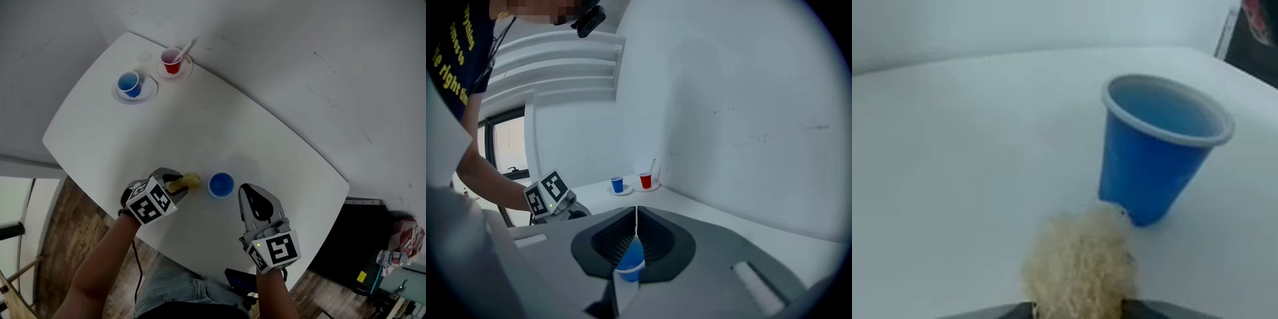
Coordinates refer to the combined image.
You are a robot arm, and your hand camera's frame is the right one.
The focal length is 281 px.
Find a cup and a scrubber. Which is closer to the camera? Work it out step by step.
Cup: pixel (1158, 147), depth ≈ 13.6 cm
Scrubber: pixel (1078, 291), depth ≈ 10.1 cm
Depths: 10.1 < 13.6
Answer: scrubber
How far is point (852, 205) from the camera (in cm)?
16.0
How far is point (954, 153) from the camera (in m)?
0.218
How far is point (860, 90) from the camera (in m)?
0.265
